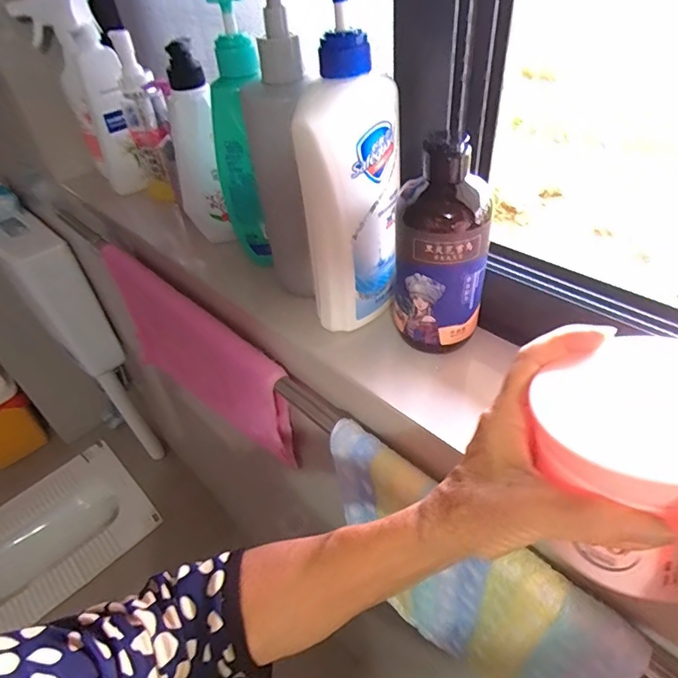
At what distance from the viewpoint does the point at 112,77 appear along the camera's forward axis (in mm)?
599

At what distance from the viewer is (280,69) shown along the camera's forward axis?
35.3 cm

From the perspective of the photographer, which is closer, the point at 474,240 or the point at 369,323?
the point at 474,240

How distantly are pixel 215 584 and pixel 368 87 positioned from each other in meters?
0.34

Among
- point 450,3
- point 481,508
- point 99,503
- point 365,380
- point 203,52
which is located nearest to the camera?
point 481,508

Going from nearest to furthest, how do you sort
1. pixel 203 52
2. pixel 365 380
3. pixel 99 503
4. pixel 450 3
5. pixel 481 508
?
pixel 481 508, pixel 450 3, pixel 365 380, pixel 203 52, pixel 99 503

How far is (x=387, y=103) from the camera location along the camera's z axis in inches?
13.25

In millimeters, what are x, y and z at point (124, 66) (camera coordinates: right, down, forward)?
(-268, -341, 576)

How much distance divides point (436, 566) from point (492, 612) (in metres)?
0.13

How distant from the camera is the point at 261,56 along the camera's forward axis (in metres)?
0.35

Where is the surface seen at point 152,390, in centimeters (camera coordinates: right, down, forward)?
(-55.1, 15.3, 136.1)

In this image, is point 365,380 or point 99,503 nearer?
point 365,380

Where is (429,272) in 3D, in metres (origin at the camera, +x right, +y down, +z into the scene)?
(0.066, -0.049, 0.339)

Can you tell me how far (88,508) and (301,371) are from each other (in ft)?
4.56

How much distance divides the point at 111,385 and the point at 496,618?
4.069ft

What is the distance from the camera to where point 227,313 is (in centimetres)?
60.0

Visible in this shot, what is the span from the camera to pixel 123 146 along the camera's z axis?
2.143 ft

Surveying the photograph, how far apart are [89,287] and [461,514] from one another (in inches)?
44.23

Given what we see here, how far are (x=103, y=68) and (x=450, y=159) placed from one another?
1.669 ft

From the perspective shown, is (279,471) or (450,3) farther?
(279,471)

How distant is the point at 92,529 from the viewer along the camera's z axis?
152.1cm

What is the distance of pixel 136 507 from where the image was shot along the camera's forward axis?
156.6 centimetres

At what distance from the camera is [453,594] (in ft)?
1.26
